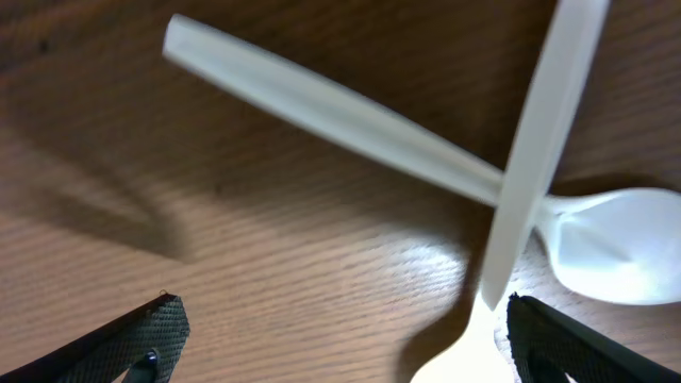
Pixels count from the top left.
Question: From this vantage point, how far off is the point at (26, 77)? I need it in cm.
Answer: 8.6 centimeters

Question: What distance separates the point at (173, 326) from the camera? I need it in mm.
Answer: 90 millimeters

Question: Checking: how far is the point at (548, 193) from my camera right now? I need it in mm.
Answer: 95 millimeters

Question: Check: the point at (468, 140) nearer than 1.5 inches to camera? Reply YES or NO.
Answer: NO

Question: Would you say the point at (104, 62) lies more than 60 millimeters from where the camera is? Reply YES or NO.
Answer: YES

